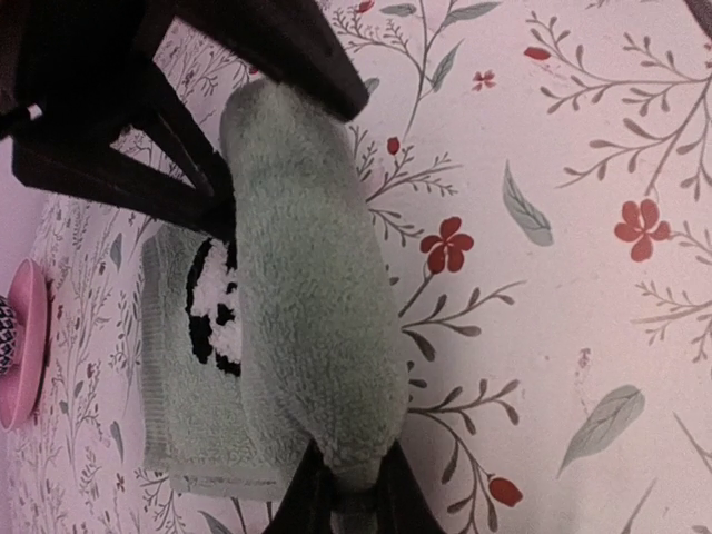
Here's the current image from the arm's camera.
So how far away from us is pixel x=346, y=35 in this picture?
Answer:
The z-distance from the camera to pixel x=346, y=35 is 18.0 centimetres.
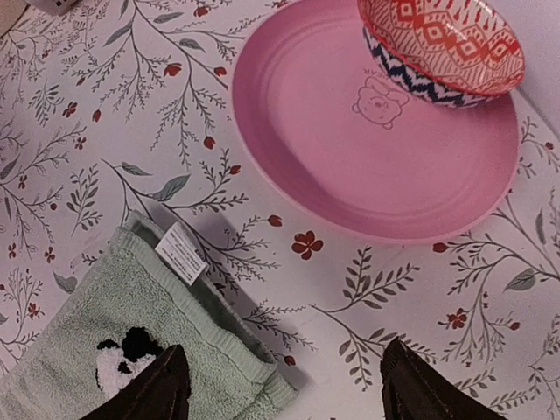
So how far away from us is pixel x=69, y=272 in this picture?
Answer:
The z-distance from the camera to pixel x=69, y=272 is 17.6 centimetres.
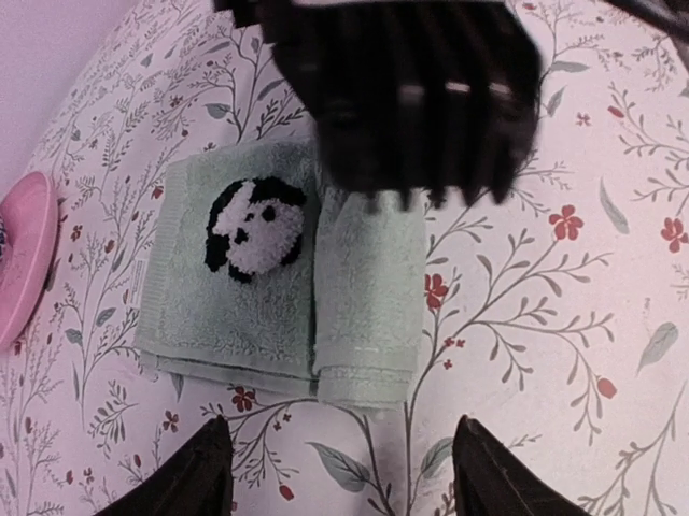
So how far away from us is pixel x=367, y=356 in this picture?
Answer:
The z-distance from the camera to pixel x=367, y=356 is 11.6 centimetres.
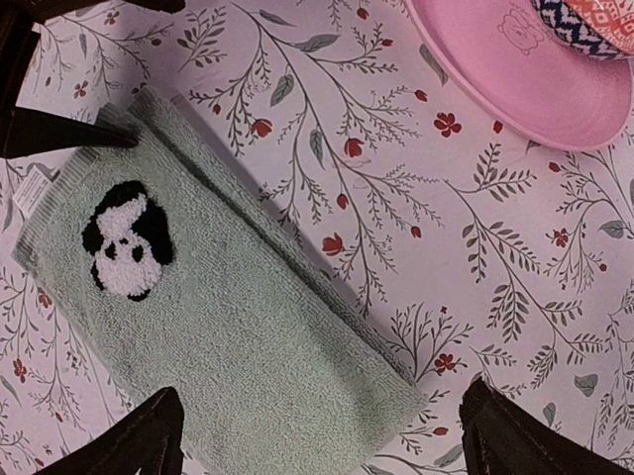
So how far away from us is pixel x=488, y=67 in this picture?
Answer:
The z-distance from the camera to pixel x=488, y=67 is 18.3 centimetres.
